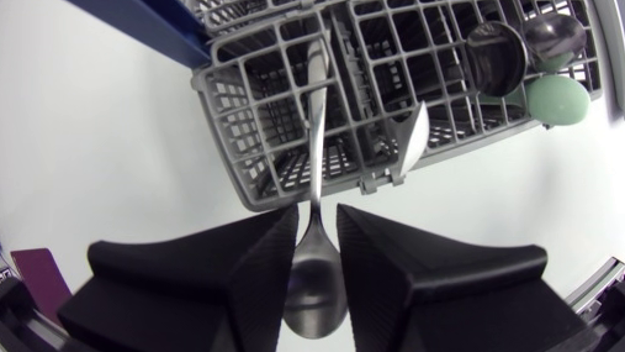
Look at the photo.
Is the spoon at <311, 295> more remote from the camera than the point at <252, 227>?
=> Yes.
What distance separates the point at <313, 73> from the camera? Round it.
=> I'd say 10 centimeters.
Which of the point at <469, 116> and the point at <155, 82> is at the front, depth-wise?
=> Going with the point at <469, 116>.
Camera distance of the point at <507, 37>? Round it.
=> 7 centimeters from the camera.
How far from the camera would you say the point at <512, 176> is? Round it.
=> The depth is 23 centimeters.
